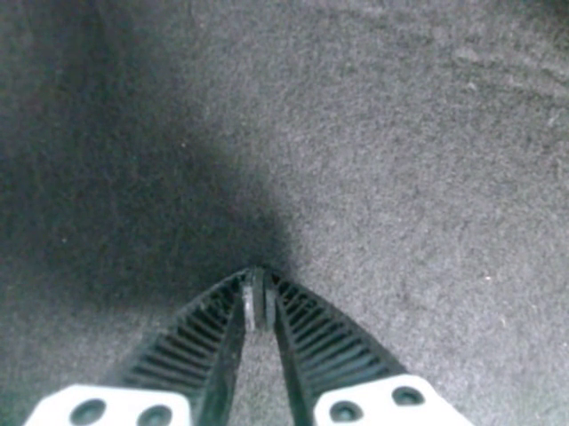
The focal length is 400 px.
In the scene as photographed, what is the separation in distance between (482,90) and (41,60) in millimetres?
136

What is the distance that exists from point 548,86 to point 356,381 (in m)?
0.11

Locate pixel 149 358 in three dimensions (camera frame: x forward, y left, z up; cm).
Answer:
(9.6, 3.1, -3.6)

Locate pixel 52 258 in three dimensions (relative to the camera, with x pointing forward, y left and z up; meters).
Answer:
(0.126, 0.071, -0.016)

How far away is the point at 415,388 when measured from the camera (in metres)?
0.08

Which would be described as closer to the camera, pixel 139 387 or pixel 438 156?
pixel 139 387

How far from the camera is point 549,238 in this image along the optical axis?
0.448 ft

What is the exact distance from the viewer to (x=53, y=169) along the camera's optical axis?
12.5 cm

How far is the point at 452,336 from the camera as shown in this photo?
136mm

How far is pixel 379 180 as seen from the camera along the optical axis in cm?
13.2

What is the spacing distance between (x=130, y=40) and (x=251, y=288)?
0.08 m

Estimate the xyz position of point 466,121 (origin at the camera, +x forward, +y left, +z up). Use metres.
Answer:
(0.132, -0.060, 0.028)

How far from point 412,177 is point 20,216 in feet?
0.41

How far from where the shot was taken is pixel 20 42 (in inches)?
4.74

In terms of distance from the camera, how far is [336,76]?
12.9cm

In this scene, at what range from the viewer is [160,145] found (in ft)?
0.41

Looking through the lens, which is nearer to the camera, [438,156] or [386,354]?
[386,354]

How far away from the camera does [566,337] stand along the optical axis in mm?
135

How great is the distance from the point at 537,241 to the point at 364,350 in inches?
3.19

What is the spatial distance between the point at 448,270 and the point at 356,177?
4.5cm

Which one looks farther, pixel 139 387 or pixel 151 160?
pixel 151 160
